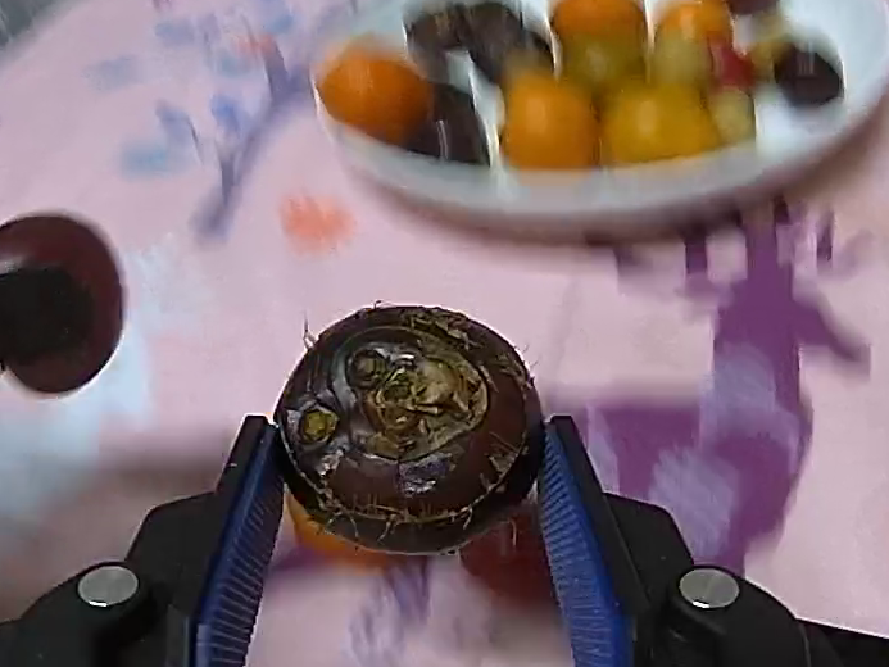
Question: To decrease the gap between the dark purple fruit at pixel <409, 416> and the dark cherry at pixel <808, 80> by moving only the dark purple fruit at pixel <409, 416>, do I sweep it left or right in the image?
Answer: Right.

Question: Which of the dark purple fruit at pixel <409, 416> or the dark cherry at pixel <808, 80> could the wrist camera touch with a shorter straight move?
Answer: The dark purple fruit.

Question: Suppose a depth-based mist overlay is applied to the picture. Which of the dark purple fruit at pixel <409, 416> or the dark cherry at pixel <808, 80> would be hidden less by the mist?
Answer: The dark purple fruit.

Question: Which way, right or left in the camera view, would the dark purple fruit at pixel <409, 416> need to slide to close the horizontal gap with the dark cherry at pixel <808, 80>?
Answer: Right.

